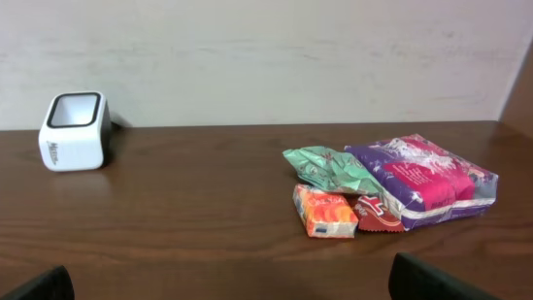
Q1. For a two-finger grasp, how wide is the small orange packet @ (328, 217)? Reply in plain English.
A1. To fit around the small orange packet @ (328, 217), the fingers should spread 58 mm.

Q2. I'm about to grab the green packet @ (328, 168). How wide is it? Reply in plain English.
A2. The span of the green packet @ (328, 168) from edge to edge is 51 mm.

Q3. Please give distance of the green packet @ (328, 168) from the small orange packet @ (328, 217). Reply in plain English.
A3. From the green packet @ (328, 168) to the small orange packet @ (328, 217) it is 69 mm.

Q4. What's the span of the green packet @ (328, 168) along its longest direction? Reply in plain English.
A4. At its longest, the green packet @ (328, 168) measures roughly 110 mm.

